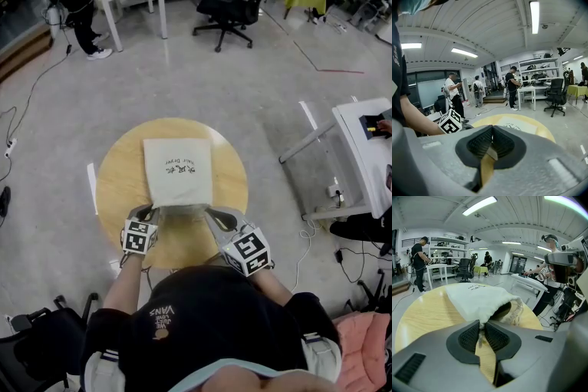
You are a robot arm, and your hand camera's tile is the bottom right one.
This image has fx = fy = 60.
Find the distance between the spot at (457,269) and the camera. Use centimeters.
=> 236 centimeters.
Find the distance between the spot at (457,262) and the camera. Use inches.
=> 90 inches.
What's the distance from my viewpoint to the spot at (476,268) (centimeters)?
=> 298 centimeters.
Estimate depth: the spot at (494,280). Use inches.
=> 139 inches.
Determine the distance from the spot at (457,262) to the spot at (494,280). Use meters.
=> 2.32 meters.
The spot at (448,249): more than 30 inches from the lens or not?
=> Yes.
